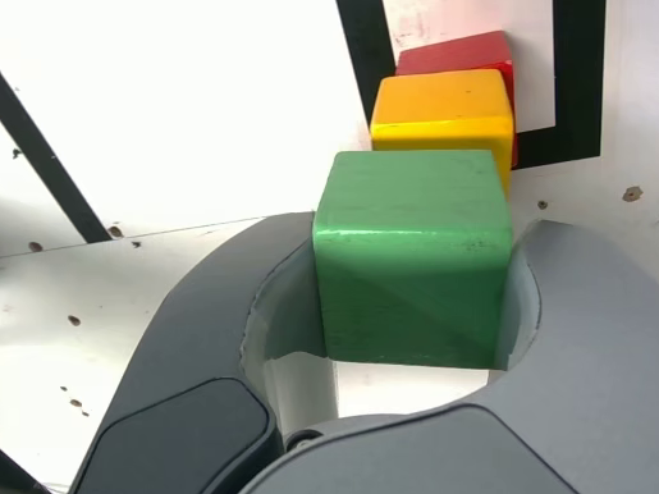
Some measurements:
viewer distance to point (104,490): 0.061 metres.
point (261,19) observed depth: 0.210 metres.
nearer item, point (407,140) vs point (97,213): Point (407,140).
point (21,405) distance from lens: 0.453 metres.
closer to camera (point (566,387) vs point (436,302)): Point (566,387).
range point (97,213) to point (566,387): 0.284 metres.
